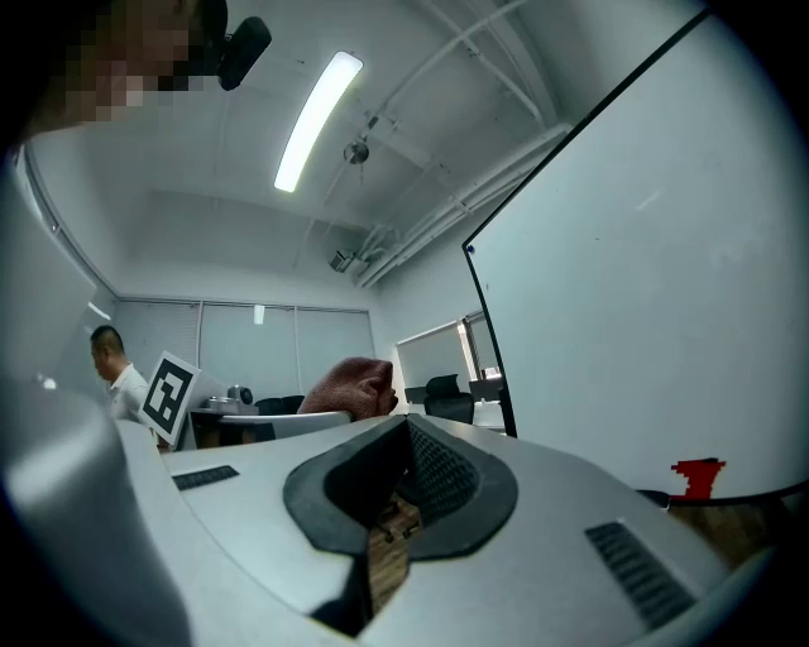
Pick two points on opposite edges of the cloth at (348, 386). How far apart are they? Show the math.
Physical size ~ 7.8 cm
Endpoints: (317, 383), (395, 393)
Size in the image = sqrt((395 - 317)**2 + (393 - 383)**2) = 79 px
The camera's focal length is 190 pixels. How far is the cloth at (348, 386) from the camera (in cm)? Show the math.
Distance = focal length * physical size / size in the image = 190 * 7.8 / 79 = 18.8 cm
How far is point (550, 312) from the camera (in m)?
0.439
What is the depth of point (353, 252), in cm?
308.2
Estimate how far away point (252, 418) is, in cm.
10.8
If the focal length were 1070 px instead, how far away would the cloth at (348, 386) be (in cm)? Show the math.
Distance = focal length * physical size / size in the image = 1070 * 7.8 / 79 = 105.6 cm
